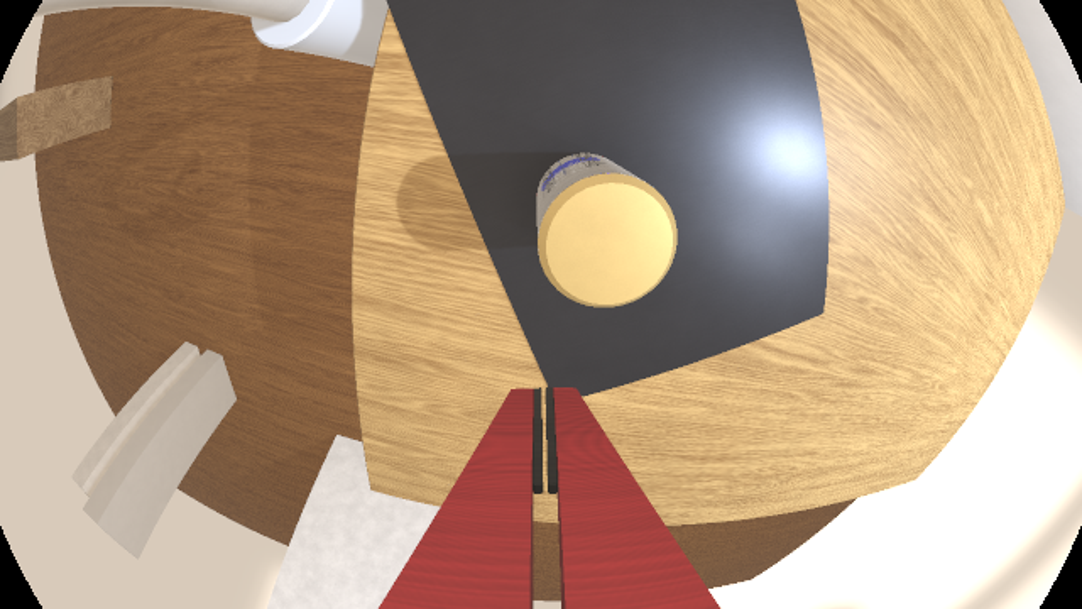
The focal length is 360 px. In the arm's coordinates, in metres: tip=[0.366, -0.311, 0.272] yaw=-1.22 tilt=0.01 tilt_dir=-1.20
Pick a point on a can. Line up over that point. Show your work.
Can: pixel (602, 232)
Spot straight below the gripper: (537, 217)
Error right in the picture: about 0.032 m
Error up in the picture: about 0.022 m, ignoring height (the point only appears below the landing spot because of the viewpoint)
Picture right, in the arm's axes = (cos(yaw), sin(yaw)) = (cos(-1.22), sin(-1.22)) = (0.344, -0.939)
Picture up, in the arm's axes = (-sin(yaw), cos(yaw)) = (0.939, 0.344)
Move = error right * picture right + error up * picture up = 0.032 * (0.344, -0.939) + 0.022 * (0.939, 0.344) = (0.032, -0.022) m
New position = tip + move = (0.366, -0.311) + (0.032, -0.022) = (0.398, -0.333) m
Length of the move = sqrt(0.032^2 + (-0.022)^2) = 0.039 m
Lined up to begin with (within 0.02 m)? 0.039 >= 0.02, so no
